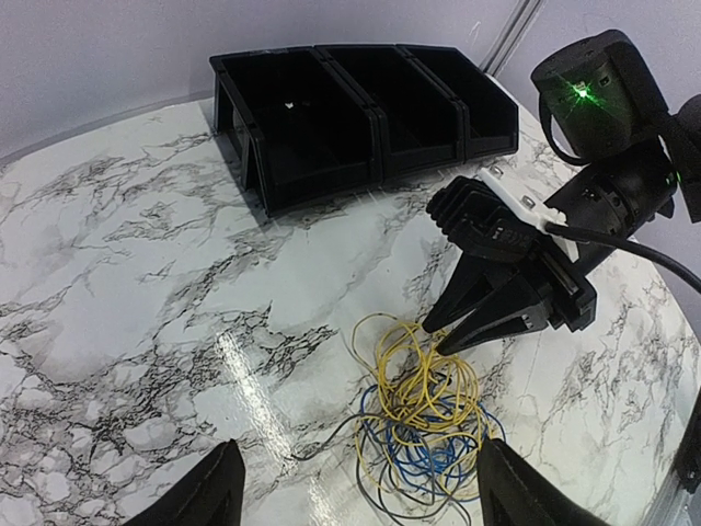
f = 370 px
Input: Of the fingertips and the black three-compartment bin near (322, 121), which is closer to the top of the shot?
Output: the black three-compartment bin near (322, 121)
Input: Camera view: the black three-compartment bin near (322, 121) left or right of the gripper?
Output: left
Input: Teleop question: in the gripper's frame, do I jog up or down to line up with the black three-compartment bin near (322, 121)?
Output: up
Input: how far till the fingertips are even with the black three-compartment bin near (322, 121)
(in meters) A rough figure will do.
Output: 0.37
